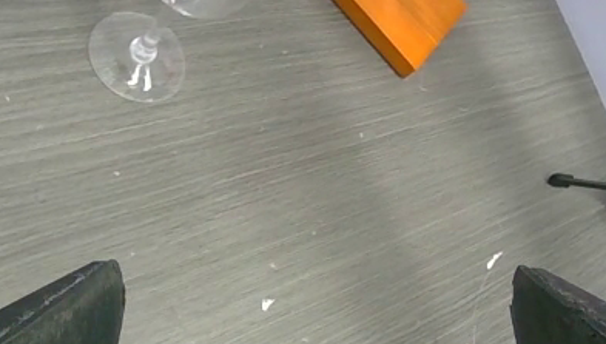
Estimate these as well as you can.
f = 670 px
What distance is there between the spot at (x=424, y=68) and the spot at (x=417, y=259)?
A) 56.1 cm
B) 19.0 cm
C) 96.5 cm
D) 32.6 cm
B)
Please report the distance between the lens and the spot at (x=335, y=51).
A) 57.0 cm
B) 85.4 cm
A)
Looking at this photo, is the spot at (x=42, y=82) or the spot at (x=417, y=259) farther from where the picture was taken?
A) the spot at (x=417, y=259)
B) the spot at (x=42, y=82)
A)
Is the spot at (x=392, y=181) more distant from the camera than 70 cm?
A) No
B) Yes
A)
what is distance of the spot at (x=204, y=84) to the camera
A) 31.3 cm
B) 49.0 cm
B)
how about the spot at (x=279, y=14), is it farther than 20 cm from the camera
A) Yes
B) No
A)
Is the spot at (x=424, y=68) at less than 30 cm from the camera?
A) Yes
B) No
B)
